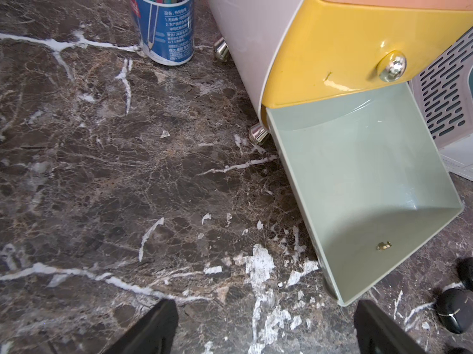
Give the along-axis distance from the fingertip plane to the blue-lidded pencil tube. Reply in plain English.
I'd say 20.3 cm.
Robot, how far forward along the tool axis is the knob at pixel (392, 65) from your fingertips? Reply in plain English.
14.1 cm forward.
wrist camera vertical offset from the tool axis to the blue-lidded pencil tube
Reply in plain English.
Looks like 13.6 cm up.
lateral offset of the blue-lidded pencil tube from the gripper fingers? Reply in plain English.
10.3 cm to the left, more or less.
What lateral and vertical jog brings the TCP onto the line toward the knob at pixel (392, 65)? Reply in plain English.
Go 10.6 cm to the right and 9.5 cm up.
